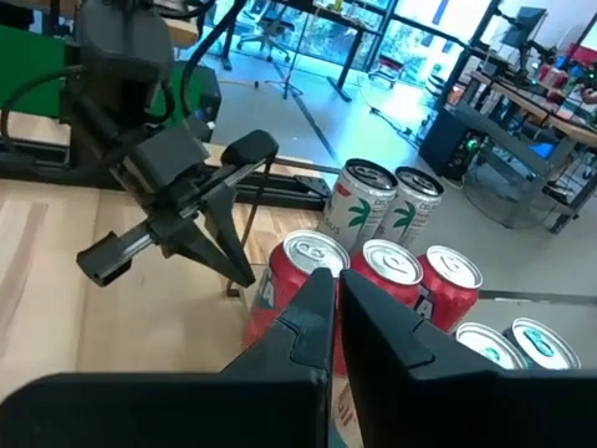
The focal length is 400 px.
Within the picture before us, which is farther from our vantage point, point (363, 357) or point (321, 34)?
point (321, 34)

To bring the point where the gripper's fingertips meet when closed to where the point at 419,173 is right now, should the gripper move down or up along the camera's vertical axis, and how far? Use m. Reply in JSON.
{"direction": "up", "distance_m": 0.071}

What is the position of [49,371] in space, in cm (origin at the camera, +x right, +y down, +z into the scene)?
(-20.9, 12.4, 34.1)

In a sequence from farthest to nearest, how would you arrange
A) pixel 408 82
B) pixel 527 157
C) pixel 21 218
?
1. pixel 408 82
2. pixel 527 157
3. pixel 21 218

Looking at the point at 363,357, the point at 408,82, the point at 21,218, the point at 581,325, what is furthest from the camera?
the point at 408,82

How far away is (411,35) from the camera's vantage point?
14.621 ft

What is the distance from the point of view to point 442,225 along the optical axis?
2.755m

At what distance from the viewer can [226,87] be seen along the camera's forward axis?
3.563 meters

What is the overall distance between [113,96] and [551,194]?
3732mm

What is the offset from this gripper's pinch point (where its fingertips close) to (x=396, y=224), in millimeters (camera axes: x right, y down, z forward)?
(86, -17, 298)

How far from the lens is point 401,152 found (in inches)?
142.54

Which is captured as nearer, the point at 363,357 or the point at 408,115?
the point at 363,357

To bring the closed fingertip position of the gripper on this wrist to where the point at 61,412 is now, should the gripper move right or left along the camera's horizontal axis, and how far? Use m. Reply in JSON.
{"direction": "left", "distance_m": 0.034}

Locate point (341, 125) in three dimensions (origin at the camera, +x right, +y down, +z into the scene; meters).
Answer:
(0.398, -0.911, 3.703)

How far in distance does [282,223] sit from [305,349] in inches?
22.57

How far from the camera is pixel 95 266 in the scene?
0.946 feet

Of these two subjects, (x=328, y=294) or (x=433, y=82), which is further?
(x=433, y=82)

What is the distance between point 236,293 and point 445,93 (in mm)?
4171

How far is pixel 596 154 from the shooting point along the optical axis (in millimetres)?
2812

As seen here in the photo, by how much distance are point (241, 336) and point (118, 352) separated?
0.386 ft

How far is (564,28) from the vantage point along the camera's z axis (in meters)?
3.633

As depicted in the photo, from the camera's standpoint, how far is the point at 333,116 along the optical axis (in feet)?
12.601

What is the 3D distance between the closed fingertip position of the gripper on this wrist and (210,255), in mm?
233

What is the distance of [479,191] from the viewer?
11.296 feet

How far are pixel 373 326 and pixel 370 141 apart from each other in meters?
3.664

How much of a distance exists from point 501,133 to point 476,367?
3548 millimetres

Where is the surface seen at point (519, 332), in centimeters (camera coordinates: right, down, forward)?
(16.1, 7.9, 29.1)
